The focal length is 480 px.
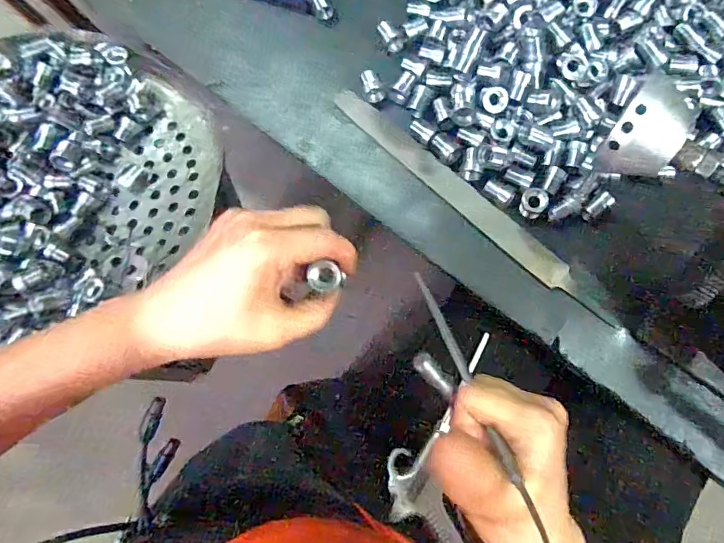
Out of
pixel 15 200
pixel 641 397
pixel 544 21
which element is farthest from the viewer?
pixel 15 200

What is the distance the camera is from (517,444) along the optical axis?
24.1 cm

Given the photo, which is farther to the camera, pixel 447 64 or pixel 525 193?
pixel 447 64

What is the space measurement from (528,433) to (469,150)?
229 mm

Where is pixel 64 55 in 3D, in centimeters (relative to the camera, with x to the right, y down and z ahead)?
(-29.1, -21.8, 50.8)

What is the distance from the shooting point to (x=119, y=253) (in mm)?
483

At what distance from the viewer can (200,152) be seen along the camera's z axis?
49.2cm

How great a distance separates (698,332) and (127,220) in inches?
20.10

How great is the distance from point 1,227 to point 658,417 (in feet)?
1.913

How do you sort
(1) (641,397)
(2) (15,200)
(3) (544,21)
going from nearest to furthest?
(1) (641,397) → (3) (544,21) → (2) (15,200)

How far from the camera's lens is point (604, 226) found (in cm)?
35.3

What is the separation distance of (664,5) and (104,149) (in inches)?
21.60

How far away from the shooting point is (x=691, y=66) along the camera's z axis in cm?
34.6

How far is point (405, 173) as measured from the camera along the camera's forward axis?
1.334 ft

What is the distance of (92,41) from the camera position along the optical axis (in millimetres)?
523

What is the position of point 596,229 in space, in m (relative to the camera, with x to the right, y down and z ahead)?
(0.189, -0.033, 0.355)

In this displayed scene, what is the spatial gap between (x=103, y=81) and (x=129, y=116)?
0.043 meters

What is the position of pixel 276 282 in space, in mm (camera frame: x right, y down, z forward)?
(-44, 5, 272)

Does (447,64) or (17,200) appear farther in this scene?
(17,200)

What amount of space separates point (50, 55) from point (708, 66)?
0.618 m

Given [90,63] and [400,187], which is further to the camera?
[90,63]

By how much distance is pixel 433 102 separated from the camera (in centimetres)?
39.6

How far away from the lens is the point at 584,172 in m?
0.356
